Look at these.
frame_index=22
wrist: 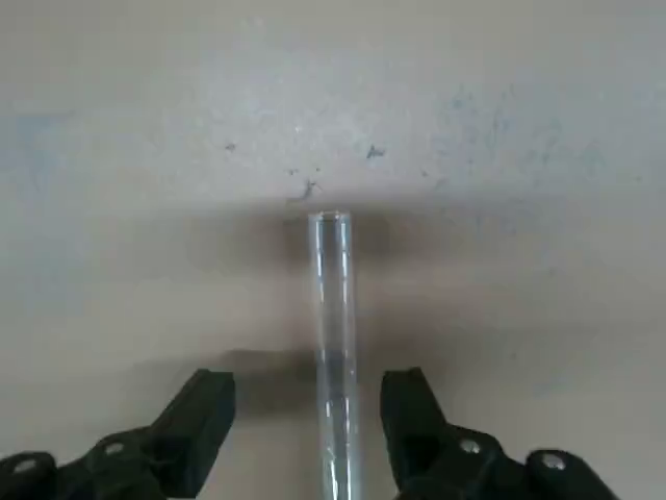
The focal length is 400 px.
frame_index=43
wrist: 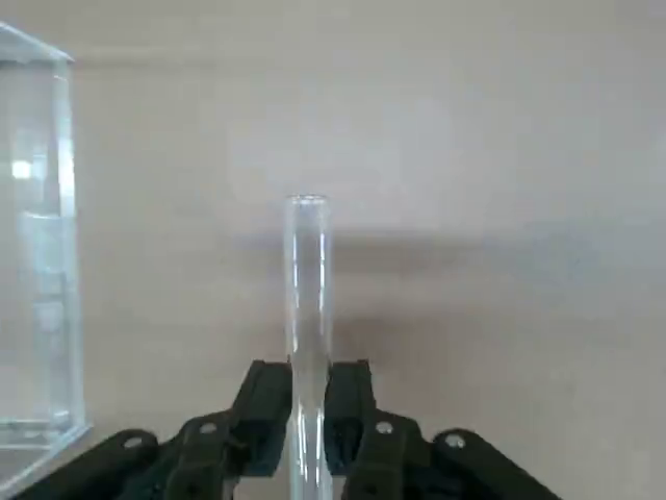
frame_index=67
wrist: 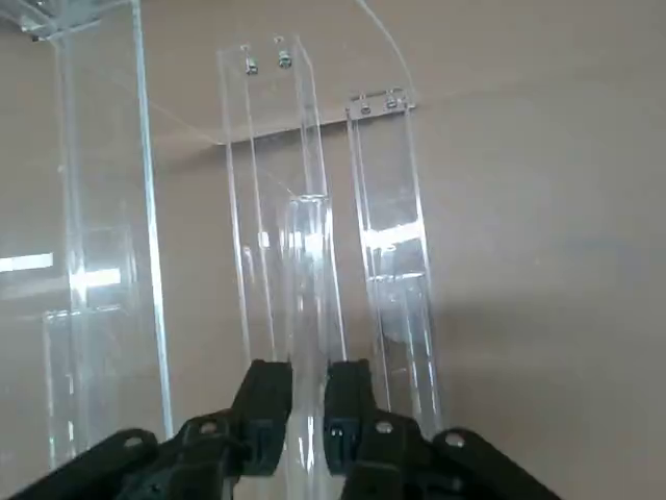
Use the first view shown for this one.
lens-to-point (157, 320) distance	0.175 m
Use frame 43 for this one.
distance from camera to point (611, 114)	0.299 m
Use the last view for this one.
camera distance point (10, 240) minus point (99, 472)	0.279 m
